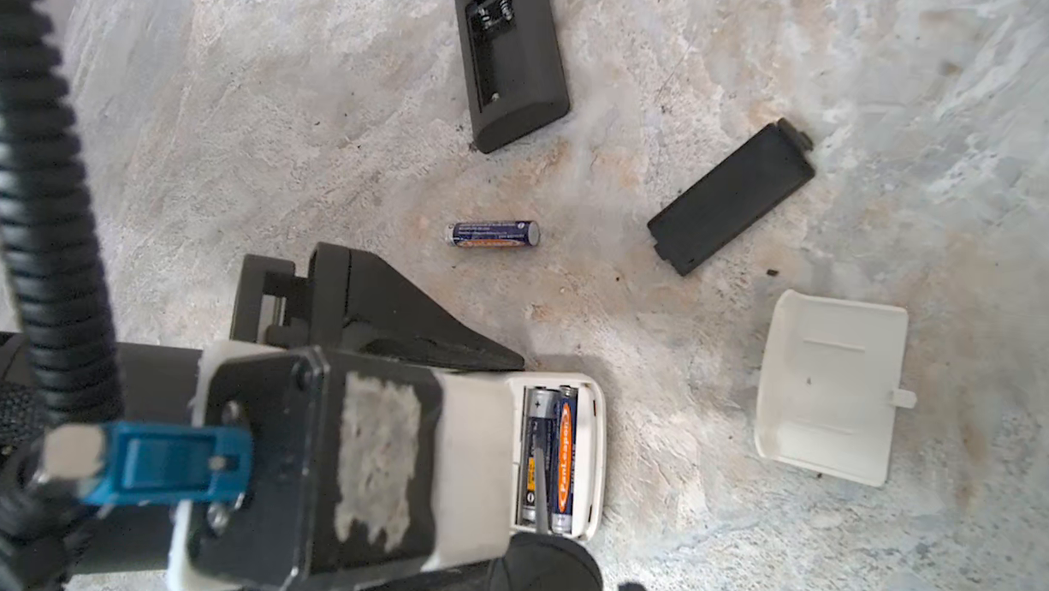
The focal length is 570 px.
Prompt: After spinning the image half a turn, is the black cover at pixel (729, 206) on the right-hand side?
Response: No

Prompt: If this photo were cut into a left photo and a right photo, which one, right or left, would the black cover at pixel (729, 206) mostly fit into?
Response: Right

